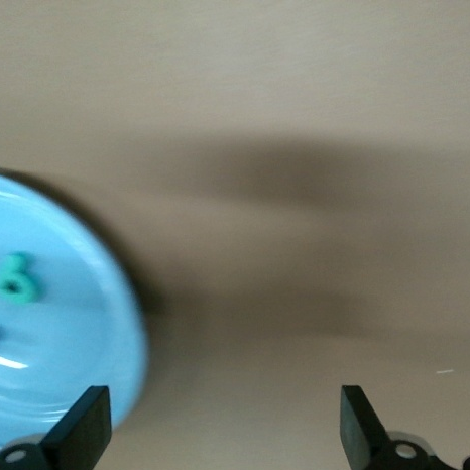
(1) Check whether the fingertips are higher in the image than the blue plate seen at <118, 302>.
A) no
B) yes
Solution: A) no
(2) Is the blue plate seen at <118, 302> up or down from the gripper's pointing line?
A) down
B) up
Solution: B) up
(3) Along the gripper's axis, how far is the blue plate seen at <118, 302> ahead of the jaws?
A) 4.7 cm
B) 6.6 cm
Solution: B) 6.6 cm
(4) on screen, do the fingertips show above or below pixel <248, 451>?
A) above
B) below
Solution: A) above
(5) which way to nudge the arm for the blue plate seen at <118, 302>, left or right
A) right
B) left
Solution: B) left
